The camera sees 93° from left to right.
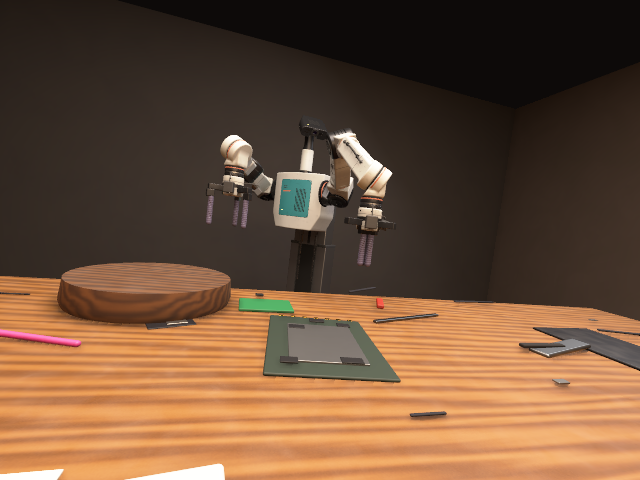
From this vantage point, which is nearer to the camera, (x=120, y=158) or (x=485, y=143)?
(x=120, y=158)

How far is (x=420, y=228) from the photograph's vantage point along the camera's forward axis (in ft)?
11.740

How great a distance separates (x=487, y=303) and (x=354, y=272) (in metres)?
2.218

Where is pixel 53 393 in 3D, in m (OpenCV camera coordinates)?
(-0.319, 0.184, 0.363)

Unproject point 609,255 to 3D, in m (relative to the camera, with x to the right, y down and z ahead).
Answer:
(2.564, 0.137, 2.686)

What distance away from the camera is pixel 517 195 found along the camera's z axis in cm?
363.7

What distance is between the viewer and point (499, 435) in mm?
383

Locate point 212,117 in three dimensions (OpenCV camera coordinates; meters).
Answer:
(-1.026, -1.169, 2.893)

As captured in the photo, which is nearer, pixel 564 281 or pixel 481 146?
pixel 564 281

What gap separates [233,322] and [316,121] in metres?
1.268

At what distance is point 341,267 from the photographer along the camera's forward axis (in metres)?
3.362

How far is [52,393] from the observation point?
0.362 metres

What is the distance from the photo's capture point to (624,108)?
2687 mm

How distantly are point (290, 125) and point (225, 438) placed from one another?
3096 mm

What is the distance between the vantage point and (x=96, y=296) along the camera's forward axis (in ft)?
1.897

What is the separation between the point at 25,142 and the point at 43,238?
81.1 cm

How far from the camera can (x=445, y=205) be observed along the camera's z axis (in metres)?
3.640

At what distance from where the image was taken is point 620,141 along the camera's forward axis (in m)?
2.691

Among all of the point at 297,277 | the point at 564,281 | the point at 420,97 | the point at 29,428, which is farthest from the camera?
the point at 420,97

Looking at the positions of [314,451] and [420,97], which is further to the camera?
[420,97]

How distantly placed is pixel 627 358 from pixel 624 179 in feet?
9.281

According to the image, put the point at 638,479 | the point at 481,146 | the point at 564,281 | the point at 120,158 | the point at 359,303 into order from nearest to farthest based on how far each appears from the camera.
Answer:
the point at 638,479, the point at 359,303, the point at 120,158, the point at 564,281, the point at 481,146

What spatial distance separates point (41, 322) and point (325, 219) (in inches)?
48.36
